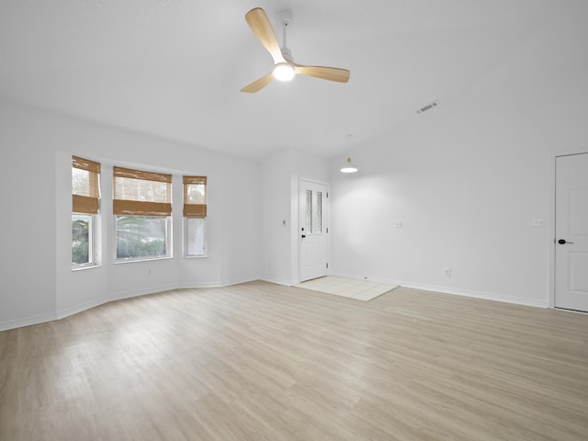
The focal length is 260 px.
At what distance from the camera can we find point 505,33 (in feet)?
10.4

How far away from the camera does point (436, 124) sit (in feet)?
15.9

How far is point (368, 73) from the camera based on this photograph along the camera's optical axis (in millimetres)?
3521

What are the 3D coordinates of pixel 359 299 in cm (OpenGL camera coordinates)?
(112, -133, -434)

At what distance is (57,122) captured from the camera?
347 centimetres

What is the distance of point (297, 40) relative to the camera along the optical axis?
287 cm

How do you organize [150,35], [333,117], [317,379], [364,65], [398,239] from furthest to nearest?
[398,239] > [333,117] > [364,65] > [150,35] > [317,379]

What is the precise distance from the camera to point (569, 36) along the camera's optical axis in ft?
10.6

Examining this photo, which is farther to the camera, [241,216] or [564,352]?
[241,216]

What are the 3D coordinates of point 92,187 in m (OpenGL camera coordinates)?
(-3.20, 0.52, -4.07)

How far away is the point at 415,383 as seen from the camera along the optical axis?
2.05 m

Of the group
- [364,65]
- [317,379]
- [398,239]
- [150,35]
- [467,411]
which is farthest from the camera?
[398,239]

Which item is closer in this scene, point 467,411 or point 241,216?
point 467,411

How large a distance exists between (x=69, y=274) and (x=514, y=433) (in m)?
5.02

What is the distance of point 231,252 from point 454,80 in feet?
16.3

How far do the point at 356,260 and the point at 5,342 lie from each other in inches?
219

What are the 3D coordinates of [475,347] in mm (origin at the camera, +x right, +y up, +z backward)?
(1872, -1313, -2641)

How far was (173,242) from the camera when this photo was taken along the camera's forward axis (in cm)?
511

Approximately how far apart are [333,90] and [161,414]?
4.12 metres

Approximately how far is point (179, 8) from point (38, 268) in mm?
3564

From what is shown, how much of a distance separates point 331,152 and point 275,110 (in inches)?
90.6

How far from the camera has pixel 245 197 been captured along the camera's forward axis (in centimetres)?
575

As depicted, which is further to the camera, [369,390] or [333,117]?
[333,117]
